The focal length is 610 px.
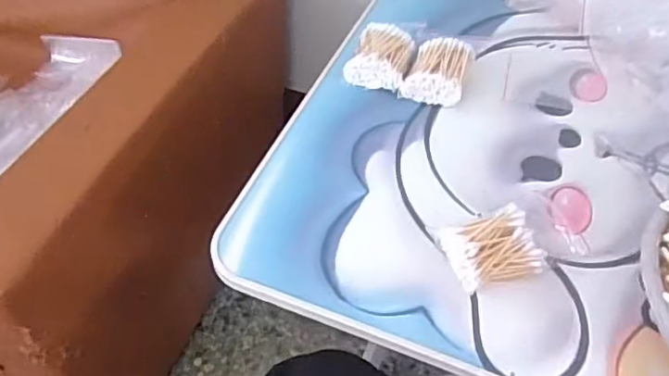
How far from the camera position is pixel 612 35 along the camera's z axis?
639mm

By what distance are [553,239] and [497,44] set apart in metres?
0.285

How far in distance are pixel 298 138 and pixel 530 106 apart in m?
0.238

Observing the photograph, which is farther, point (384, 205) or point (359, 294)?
point (384, 205)

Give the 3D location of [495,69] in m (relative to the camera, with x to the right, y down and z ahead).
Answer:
(0.173, -0.127, 0.650)

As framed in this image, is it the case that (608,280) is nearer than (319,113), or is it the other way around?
(608,280)

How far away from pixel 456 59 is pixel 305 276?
0.275 m

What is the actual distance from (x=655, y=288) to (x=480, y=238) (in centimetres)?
12.5

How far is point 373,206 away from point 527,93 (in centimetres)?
22.1

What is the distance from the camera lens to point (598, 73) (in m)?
0.638

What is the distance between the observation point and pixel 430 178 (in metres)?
0.552

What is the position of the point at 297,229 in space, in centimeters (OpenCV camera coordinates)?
(-3.2, 3.6, 52.1)

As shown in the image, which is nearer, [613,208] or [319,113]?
[613,208]

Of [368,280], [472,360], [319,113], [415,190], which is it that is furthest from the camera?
[319,113]

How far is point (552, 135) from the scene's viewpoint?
587 mm

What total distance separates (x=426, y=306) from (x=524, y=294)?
0.078 m

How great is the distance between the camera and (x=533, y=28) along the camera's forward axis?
2.293ft

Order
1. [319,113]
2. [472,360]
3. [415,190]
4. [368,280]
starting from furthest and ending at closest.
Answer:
[319,113], [415,190], [368,280], [472,360]

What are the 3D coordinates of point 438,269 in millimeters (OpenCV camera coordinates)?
(84, 66, 491)

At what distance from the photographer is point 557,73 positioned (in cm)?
64.4

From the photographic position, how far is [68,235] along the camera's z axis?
1.994 ft

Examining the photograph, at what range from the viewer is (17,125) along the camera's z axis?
88.9 cm

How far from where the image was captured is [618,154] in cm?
57.0
